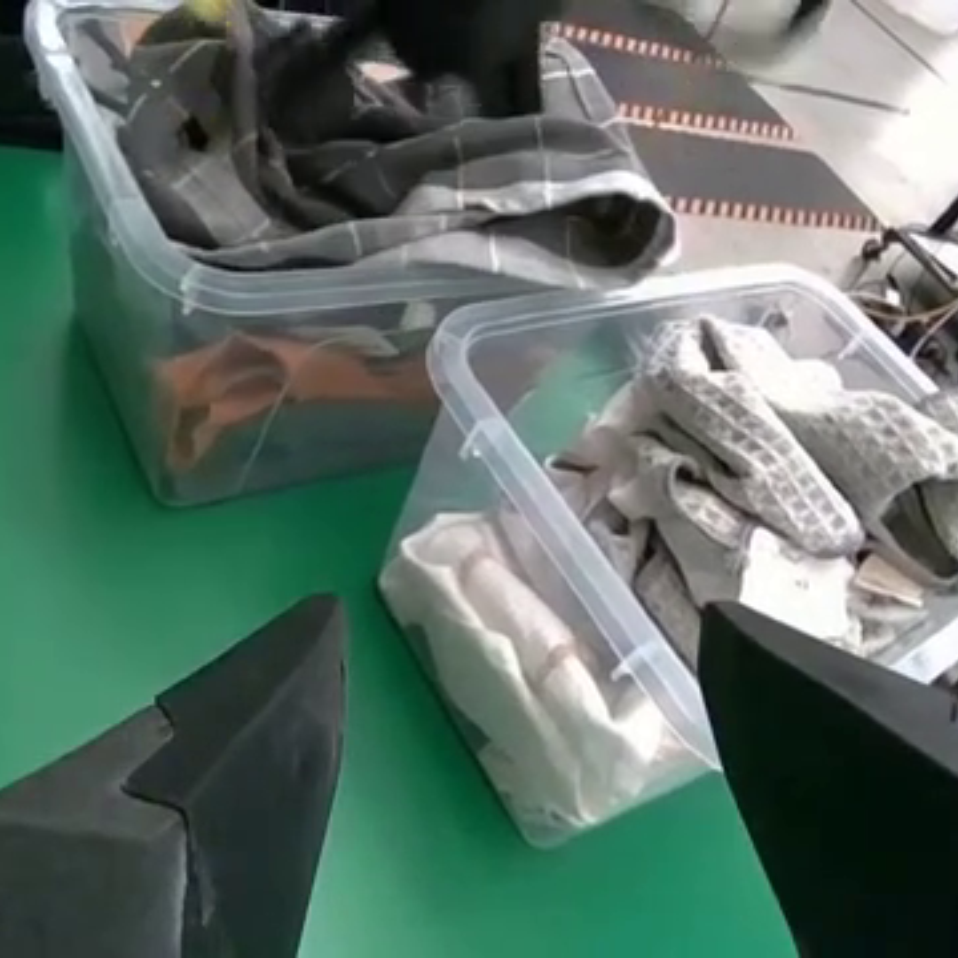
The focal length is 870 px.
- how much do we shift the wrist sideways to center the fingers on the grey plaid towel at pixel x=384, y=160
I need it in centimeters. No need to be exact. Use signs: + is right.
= -3
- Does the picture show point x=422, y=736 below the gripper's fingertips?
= yes
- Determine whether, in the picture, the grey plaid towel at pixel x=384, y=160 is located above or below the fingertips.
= above
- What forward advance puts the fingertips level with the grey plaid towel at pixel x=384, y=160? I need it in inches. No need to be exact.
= 8
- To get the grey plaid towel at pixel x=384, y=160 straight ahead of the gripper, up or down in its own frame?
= up
